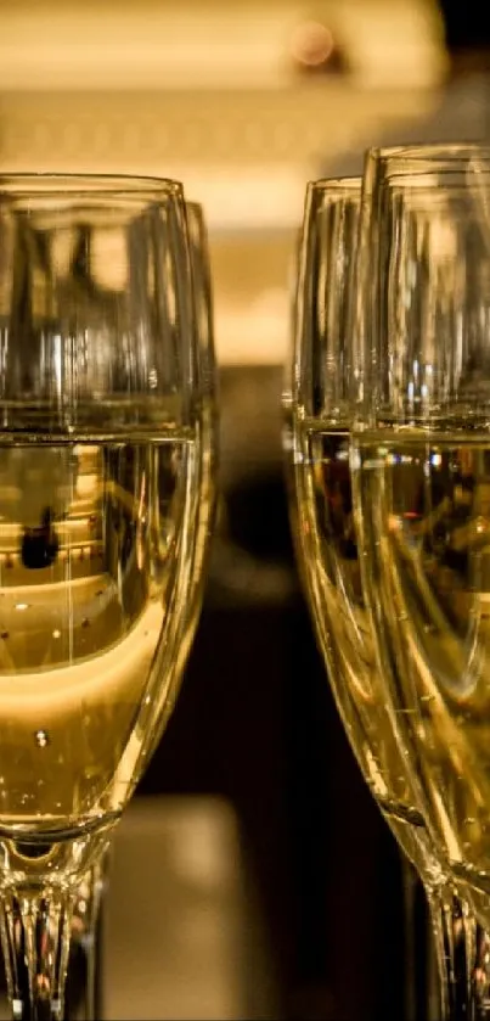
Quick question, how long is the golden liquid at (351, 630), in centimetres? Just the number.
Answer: 9
